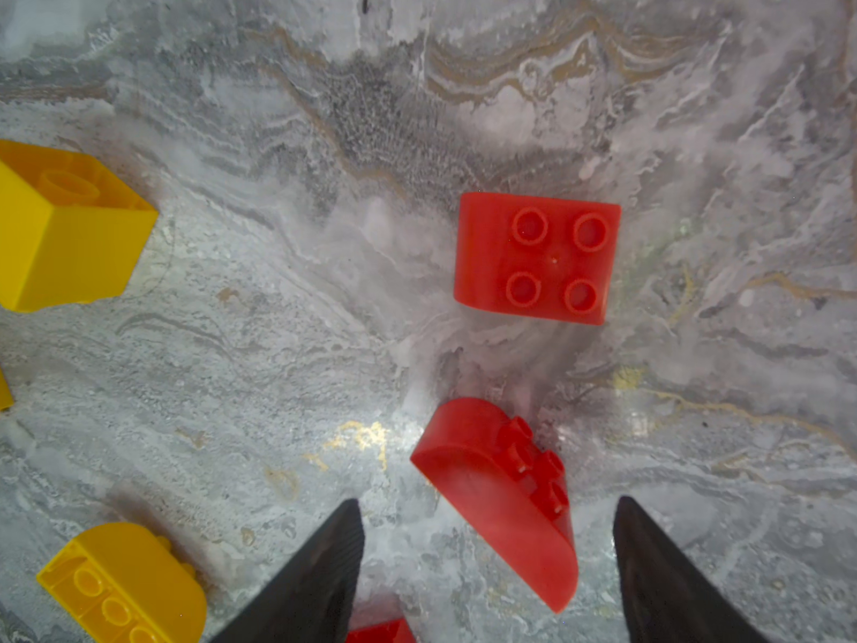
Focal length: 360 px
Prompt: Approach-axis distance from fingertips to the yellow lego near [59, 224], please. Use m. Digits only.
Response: 0.047

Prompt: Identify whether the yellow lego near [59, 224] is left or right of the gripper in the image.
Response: left

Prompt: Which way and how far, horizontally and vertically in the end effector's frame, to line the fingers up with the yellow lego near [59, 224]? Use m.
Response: left by 0.131, up by 0.062

